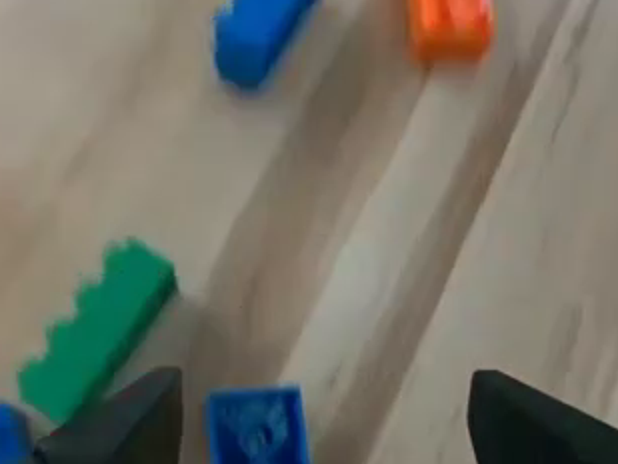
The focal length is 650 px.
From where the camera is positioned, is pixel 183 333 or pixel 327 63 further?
pixel 327 63

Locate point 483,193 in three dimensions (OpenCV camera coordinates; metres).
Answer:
(0.075, -0.016, 0.288)

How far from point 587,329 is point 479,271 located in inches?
2.03

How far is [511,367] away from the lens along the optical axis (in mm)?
265

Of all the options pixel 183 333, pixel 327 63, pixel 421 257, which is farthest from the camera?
pixel 327 63

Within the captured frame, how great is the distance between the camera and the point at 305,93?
0.291m

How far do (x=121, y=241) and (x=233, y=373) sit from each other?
69mm

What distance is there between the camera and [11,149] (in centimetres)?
26.3

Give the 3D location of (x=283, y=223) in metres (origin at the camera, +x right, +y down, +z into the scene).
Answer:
(-0.011, -0.003, 0.270)

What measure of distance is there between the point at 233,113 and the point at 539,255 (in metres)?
0.145

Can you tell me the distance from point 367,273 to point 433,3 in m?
0.120

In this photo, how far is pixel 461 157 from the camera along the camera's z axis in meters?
0.292

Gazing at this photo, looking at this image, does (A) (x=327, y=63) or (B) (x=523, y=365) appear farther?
(A) (x=327, y=63)

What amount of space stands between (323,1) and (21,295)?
18.6 centimetres

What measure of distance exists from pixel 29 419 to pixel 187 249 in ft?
0.288

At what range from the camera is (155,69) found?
11.18 inches

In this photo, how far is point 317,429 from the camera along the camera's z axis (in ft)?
0.805

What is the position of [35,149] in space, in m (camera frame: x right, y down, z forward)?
(-0.113, -0.034, 0.264)

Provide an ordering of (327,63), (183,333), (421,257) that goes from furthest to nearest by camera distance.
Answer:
(327,63)
(421,257)
(183,333)

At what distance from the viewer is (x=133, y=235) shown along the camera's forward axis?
25.9cm

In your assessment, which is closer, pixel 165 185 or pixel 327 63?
pixel 165 185

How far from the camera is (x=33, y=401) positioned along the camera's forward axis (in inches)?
8.07

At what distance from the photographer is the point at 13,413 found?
21.8 cm
